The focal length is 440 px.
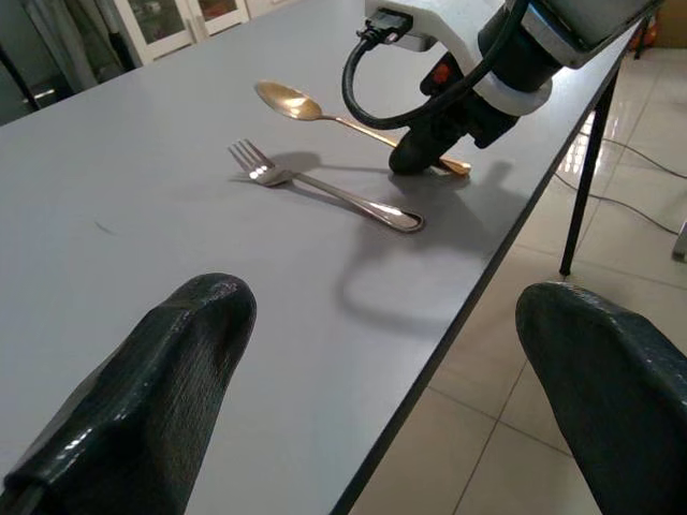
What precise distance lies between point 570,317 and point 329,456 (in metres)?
0.12

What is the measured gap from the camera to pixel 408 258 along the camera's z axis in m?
0.26

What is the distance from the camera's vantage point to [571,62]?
216 mm

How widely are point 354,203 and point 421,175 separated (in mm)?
57

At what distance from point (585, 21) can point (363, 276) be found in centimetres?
16.6

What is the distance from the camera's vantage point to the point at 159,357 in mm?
64

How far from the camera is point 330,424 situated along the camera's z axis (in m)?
0.18

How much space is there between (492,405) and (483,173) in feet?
2.22

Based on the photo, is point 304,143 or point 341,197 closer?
point 341,197

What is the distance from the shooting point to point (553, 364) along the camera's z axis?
8.9 centimetres

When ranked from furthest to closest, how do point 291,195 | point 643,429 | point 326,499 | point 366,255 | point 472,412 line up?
point 472,412 → point 291,195 → point 366,255 → point 326,499 → point 643,429

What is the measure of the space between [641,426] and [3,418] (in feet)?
0.85

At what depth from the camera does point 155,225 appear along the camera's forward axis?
32.2 cm

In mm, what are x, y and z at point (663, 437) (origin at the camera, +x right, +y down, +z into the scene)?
(44, 25, 61)

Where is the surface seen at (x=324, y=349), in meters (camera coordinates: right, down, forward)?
(-0.011, 0.046, 0.215)

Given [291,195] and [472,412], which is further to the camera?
[472,412]

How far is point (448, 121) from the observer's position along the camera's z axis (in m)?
0.27

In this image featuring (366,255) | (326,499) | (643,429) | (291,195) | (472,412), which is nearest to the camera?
(643,429)

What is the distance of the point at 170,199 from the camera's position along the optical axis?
347 mm

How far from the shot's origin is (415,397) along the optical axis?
0.20m

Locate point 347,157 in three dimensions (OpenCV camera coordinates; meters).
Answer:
(0.000, -0.080, 0.355)

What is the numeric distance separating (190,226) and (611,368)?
29.0 centimetres

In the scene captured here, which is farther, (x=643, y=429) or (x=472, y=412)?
(x=472, y=412)
